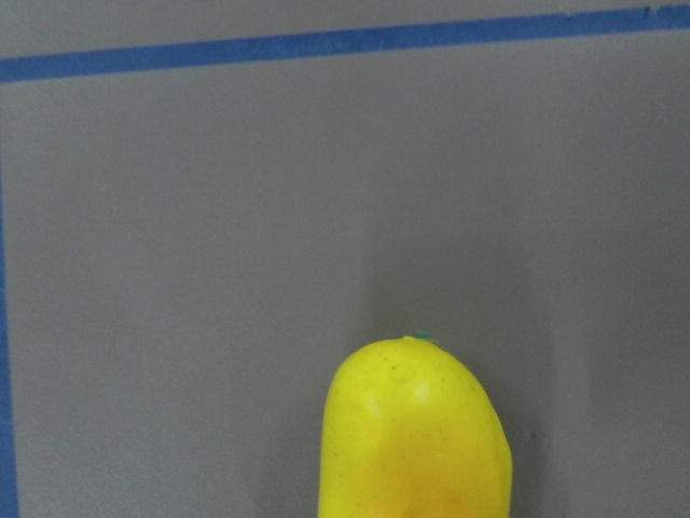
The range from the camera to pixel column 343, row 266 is 20 cm.
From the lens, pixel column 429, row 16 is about 20 cm away.
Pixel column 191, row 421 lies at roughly 20 cm from the camera.
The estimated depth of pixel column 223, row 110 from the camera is 20 cm.
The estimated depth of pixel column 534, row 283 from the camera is 20 cm.
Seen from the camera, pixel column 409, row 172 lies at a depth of 20 cm.
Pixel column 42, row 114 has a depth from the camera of 20 cm.
